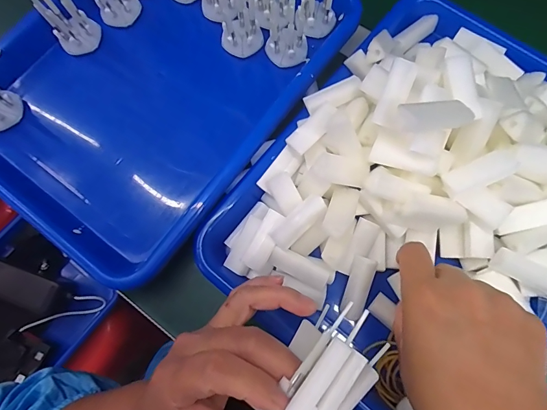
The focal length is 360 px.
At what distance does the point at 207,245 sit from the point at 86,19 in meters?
0.245

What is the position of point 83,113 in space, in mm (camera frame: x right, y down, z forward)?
(-199, -97, 375)

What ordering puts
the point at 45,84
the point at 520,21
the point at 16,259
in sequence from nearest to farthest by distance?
the point at 45,84, the point at 520,21, the point at 16,259

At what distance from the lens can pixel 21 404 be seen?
0.937ft

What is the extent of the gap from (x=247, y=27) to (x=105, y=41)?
0.477ft

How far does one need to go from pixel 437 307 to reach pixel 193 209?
17.8 cm

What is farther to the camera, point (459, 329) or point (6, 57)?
point (6, 57)

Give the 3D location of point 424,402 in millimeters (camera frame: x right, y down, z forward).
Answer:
(79, 102, 194)

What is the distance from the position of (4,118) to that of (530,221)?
437mm

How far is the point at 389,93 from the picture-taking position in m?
0.237

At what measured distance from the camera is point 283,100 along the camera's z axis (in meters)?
0.300

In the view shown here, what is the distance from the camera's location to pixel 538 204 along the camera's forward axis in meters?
0.262

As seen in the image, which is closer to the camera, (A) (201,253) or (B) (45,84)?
(A) (201,253)

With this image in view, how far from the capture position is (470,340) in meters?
0.189

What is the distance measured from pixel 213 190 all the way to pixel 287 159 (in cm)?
6.4

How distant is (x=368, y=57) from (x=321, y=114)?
2.76 inches

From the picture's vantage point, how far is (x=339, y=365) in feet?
0.610

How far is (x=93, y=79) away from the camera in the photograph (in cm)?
36.7

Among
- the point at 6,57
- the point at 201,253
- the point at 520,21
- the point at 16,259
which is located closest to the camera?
the point at 201,253

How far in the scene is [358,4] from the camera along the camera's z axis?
31.8 cm

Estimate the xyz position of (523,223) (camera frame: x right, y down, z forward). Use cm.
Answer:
(18.6, 1.3, 26.7)

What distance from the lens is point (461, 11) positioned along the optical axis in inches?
12.67

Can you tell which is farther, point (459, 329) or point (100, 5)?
point (100, 5)
